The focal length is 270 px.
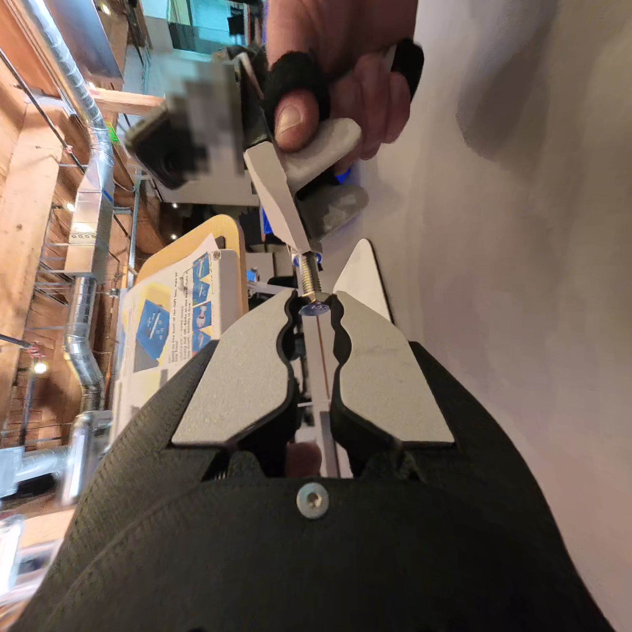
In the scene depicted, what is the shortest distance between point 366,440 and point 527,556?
3.3cm

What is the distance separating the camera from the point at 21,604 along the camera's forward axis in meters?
2.481

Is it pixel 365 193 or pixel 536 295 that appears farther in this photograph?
pixel 365 193

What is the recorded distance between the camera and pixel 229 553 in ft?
0.140

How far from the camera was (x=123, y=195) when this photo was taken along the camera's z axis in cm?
489.1

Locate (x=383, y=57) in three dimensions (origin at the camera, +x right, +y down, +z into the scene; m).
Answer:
(0.039, -0.149, 0.153)

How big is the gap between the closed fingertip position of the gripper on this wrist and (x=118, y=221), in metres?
5.692

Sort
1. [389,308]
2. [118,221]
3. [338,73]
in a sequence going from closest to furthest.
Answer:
[338,73] < [389,308] < [118,221]

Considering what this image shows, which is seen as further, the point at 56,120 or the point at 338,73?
the point at 56,120

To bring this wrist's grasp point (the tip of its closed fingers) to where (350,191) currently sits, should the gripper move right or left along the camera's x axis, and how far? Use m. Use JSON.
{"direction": "right", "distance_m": 0.023}

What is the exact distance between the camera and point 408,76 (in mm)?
162

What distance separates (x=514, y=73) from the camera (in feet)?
0.470

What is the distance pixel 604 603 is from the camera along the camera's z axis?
0.389ft

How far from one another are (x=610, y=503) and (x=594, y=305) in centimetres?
8.6

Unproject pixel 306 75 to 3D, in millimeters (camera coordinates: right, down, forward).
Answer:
(-4, -114, 126)

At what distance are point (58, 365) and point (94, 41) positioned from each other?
159.98 inches

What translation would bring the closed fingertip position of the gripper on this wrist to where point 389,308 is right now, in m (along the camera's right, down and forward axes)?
(0.079, 0.002, 0.144)

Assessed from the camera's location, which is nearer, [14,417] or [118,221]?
[14,417]

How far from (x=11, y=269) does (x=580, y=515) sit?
4.100 meters

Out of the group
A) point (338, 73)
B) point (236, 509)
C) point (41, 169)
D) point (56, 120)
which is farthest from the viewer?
point (56, 120)

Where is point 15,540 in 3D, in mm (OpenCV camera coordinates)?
(-2070, 1544, 1825)

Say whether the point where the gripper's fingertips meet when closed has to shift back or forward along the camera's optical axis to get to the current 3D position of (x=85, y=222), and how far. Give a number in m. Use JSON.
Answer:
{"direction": "forward", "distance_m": 3.040}

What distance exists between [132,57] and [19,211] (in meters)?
4.310

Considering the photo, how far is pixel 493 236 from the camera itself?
0.161m

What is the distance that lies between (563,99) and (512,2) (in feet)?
0.230

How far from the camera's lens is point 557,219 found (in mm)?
128

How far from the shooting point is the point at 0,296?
255.3cm
